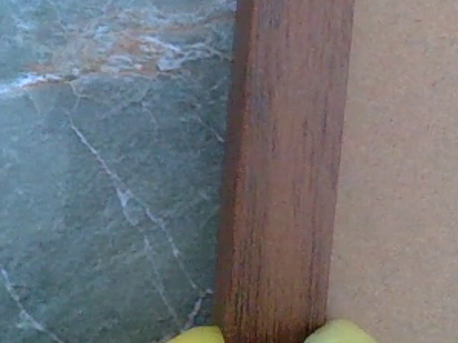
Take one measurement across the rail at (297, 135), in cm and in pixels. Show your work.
Actual size ≈ 1.8 cm
Opposite edges: (227, 129), (342, 139)
Apparent size = sqrt((342 - 227)^2 + (139 - 129)^2) = 115 px
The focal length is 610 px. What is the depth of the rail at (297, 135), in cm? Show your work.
Depth = focal length * actual size / apparent size = 610 * 1.8 / 115 = 9.5 cm
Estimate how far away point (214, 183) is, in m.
0.100
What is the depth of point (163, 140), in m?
0.098
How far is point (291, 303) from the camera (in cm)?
9.1
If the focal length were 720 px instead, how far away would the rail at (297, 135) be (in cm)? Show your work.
Depth = focal length * actual size / apparent size = 720 * 1.8 / 115 = 11.3 cm
